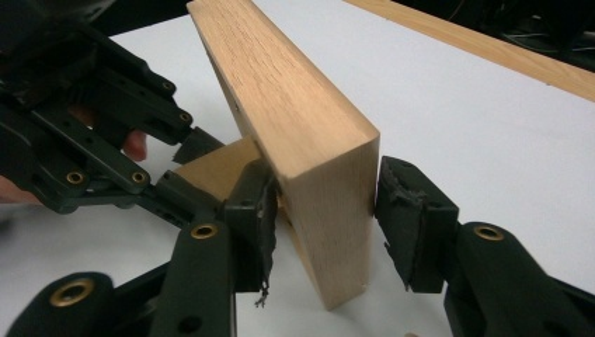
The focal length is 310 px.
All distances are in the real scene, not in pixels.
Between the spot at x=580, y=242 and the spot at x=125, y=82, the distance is 27.2 cm.
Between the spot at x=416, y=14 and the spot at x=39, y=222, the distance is 49.9 cm.
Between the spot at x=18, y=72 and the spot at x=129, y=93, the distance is 4.1 cm.
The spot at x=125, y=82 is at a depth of 15.4 cm.
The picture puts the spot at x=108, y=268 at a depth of 18.4 cm.
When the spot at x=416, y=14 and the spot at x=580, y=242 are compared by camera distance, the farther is the spot at x=416, y=14.
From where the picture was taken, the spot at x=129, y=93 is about 15.2 cm away.
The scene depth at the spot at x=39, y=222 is 20.7 cm.
